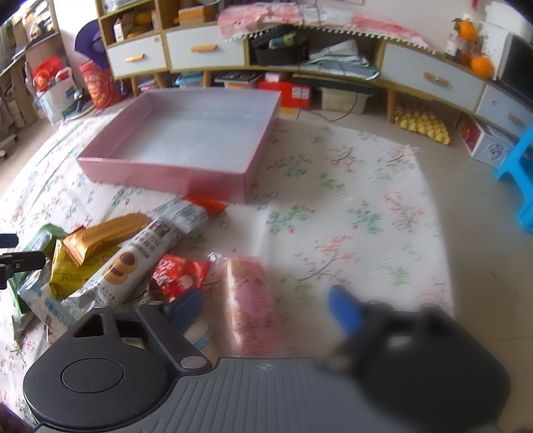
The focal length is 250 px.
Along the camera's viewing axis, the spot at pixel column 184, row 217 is 20.9 cm out.
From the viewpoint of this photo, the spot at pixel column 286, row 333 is 17.8 cm away.
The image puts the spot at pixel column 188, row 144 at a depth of 31.5 cm.
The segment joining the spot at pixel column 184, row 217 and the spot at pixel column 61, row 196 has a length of 23.8 cm.
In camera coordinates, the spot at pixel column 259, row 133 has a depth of 32.4 cm.
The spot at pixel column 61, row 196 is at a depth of 26.8 cm.
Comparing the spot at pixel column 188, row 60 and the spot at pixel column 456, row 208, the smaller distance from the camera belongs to the spot at pixel column 456, row 208.
